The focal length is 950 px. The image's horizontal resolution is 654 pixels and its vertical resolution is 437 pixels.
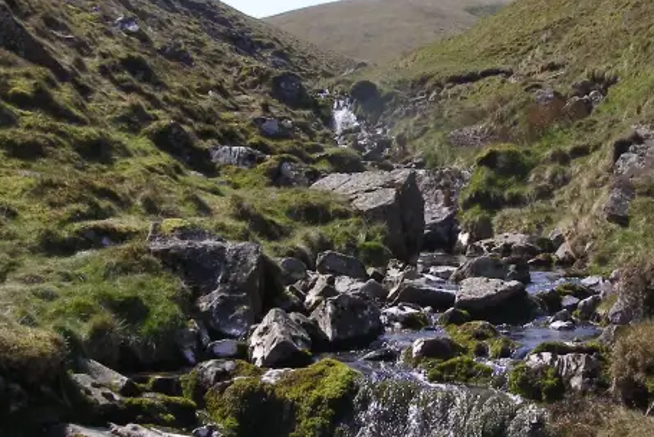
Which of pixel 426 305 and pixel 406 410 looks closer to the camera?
pixel 406 410

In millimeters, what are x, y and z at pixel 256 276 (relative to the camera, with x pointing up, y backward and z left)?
(-1707, -28626, 2046)

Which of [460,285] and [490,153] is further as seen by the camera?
[490,153]

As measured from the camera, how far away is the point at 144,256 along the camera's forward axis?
28856 mm

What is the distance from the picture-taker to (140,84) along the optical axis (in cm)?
5468

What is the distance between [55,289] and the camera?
25874 mm

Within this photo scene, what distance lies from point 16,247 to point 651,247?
738 inches

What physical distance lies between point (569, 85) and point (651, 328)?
122 feet

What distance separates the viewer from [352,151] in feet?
190

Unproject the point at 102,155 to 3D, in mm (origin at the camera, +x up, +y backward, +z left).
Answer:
(2731, -42244, 9609)

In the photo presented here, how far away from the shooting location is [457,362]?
75.3 ft

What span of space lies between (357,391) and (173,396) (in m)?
4.21

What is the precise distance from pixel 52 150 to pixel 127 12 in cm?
3309

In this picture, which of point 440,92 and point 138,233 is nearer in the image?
point 138,233

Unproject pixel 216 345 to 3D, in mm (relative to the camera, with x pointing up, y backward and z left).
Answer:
(-3360, -25897, 2896)

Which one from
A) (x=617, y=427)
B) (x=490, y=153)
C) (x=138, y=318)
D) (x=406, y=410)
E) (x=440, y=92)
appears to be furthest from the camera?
(x=440, y=92)

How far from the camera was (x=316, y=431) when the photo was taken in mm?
21215

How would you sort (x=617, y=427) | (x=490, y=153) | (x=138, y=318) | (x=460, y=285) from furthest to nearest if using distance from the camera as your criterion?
(x=490, y=153)
(x=460, y=285)
(x=138, y=318)
(x=617, y=427)

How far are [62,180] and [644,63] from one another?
105ft

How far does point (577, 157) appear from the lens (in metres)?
44.8

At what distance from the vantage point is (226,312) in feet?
89.9

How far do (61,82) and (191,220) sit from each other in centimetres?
1694

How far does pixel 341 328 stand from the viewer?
87.8 feet
